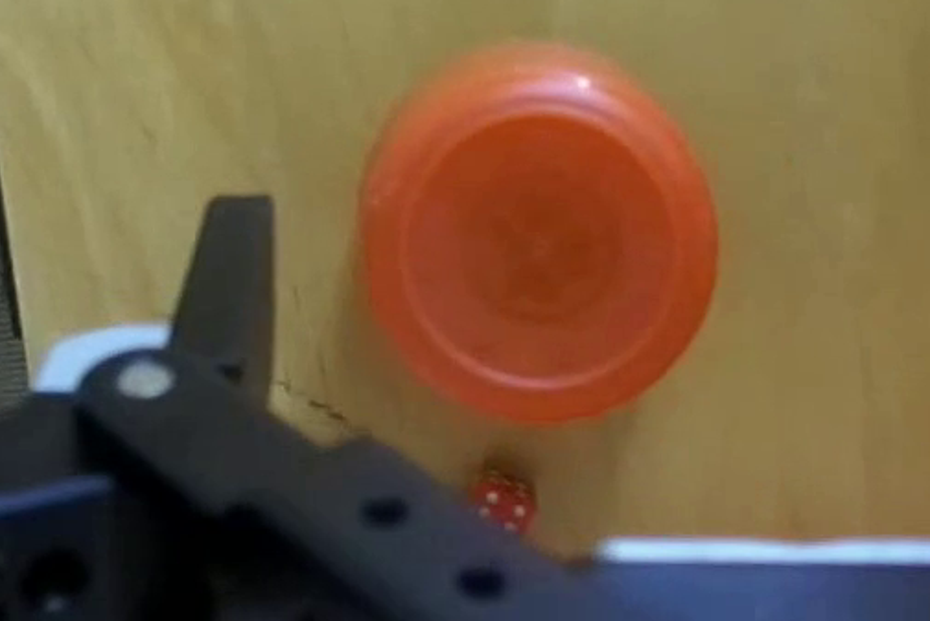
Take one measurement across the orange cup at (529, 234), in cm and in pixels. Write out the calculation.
Real span ≈ 5.8 cm
Endpoints: (358, 234), (717, 234)
Span in the image = 717 − 358 = 359 px
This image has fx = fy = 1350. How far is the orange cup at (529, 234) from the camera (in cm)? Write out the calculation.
Depth = focal length × real span / span in the image = 1350 × 5.8 / 359 = 21.8 cm
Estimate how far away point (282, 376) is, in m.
0.341
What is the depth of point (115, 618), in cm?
11.6
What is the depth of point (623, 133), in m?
0.217
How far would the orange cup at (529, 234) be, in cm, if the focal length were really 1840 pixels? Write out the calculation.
Depth = focal length × real span / span in the image = 1840 × 5.8 / 359 = 29.7 cm
